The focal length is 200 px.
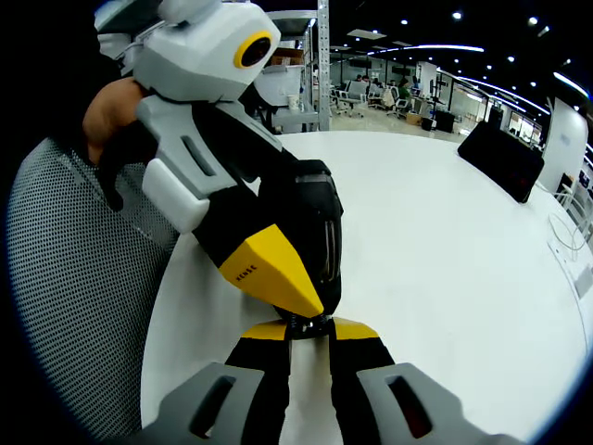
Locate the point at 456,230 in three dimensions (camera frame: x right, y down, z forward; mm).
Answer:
(180, 4, 182)

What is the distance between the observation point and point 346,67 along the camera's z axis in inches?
152.12

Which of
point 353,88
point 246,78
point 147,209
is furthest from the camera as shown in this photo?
point 353,88

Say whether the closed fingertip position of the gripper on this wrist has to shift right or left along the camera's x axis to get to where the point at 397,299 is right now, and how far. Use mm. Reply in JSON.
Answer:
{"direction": "right", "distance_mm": 68}

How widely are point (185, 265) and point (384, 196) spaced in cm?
24.0

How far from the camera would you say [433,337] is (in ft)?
0.342

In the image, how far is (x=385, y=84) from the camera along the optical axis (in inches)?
141.00

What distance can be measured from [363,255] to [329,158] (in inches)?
8.19

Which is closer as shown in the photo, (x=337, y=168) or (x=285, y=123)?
(x=337, y=168)

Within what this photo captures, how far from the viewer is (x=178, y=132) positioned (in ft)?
0.213

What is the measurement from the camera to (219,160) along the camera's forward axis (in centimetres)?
7.9

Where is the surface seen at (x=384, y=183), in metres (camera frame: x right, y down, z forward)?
(0.113, -0.062, 0.256)

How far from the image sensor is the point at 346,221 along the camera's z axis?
7.89 inches

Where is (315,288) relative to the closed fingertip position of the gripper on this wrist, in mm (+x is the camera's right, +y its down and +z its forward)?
(2, -28, -22)

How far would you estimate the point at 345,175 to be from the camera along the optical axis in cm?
27.2

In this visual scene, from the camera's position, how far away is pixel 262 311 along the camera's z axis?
0.435 feet

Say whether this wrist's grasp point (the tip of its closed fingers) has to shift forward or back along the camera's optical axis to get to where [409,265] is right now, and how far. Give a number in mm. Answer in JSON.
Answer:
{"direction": "forward", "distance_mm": 29}

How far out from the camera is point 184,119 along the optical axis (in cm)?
7.2

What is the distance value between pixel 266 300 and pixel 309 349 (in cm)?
5.6

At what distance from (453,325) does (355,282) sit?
0.094 meters

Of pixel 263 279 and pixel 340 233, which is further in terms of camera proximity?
pixel 340 233

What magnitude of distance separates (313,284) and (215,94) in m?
0.124

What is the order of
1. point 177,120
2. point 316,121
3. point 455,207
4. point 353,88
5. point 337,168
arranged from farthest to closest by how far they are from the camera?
point 353,88 > point 316,121 > point 337,168 > point 455,207 > point 177,120

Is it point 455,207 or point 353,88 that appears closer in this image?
point 455,207

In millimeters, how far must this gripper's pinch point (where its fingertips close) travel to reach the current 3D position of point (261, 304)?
38

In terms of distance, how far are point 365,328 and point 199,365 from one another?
0.114 m

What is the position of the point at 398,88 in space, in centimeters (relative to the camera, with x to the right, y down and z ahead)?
(217.6, -318.2, 328.4)
